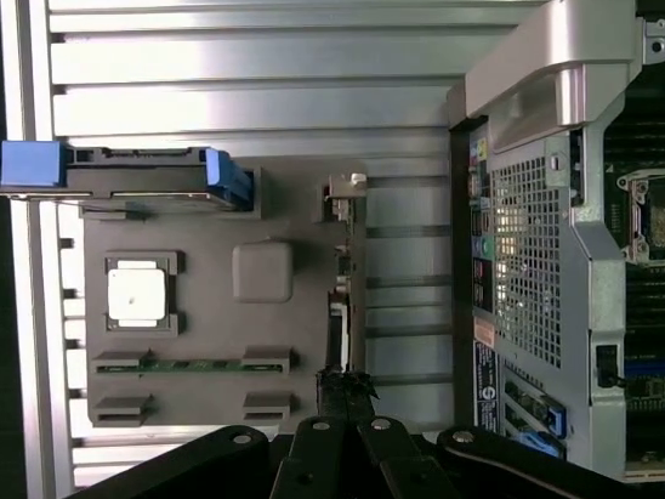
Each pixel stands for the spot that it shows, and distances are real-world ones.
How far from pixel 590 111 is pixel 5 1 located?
16.56 inches

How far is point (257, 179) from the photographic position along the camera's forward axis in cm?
33.0

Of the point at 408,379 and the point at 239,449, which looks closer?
the point at 239,449

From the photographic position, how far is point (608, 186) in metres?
0.369

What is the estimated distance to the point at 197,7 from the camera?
366 mm

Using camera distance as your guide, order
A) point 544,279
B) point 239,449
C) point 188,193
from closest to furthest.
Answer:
point 239,449, point 188,193, point 544,279

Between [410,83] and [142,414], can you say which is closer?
[142,414]

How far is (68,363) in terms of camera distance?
37.3cm

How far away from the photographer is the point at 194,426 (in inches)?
14.91

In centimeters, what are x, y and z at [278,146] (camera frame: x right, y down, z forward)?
(-4.2, -8.1, 37.4)

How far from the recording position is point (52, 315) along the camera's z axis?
0.370 meters

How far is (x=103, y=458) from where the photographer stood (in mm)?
379

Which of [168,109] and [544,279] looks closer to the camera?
[544,279]

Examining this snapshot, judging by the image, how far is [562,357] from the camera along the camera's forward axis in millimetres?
243

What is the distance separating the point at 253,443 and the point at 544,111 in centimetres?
22.4

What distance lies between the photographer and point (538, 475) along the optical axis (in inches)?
3.53

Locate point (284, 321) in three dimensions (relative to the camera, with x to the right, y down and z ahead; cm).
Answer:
(-3.8, 5.6, 37.5)

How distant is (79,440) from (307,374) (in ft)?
0.631

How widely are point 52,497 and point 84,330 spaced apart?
140mm

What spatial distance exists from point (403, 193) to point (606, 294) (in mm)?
189

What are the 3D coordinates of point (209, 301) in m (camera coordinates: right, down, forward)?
(-0.096, 0.041, 0.371)

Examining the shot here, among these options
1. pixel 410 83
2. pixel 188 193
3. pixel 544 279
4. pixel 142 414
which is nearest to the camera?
pixel 188 193

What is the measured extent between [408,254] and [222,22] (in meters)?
0.233
